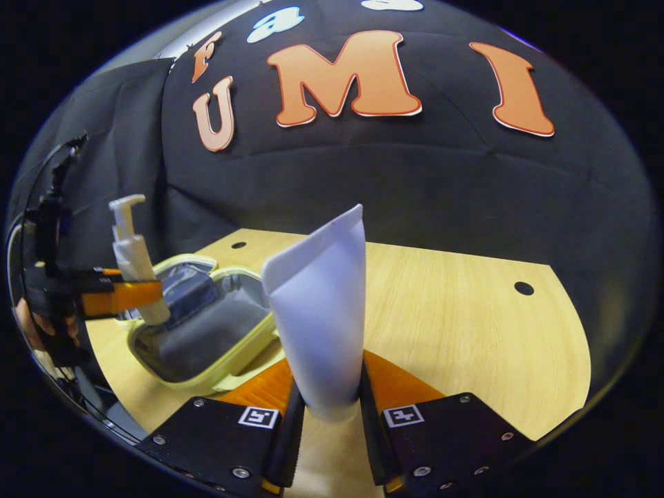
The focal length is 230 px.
1. what depth is the point at (353, 97) at
Use centimeters.
37.7 cm
2. From where this photo was taken, how far away is the point at (470, 149) in centimeters?
35.0 cm
3. is the point at (308, 194) more distant from the lens than the point at (380, 393)
yep
4. Report the depth value at the point at (363, 160). Use centimeters.
47.4 cm
5. Estimate the distance from the camera to the point at (194, 176). Use centimeters.
73.9 cm
6. Compute the depth of the point at (483, 369) in camera coordinates. Use centimeters.
21.9 cm
7. Length of the straight line joining the point at (308, 194) and the point at (363, 160) in centimeters?
19.7 cm
